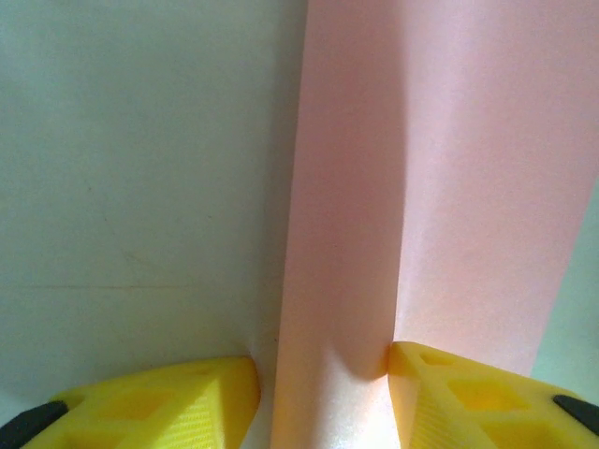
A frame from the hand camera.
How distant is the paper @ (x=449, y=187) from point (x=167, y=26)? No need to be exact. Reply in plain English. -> distance from point (x=167, y=26) to the paper @ (x=449, y=187) is roughly 6 centimetres
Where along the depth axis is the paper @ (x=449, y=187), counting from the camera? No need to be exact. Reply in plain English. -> Measured from the camera, the paper @ (x=449, y=187) is 8 centimetres away.
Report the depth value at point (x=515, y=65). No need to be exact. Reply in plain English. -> Point (x=515, y=65) is at a depth of 8 centimetres.
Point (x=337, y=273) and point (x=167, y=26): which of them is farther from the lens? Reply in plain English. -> Of point (x=337, y=273) and point (x=167, y=26), the camera is farther from point (x=337, y=273).
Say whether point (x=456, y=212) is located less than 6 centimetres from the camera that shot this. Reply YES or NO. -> NO.
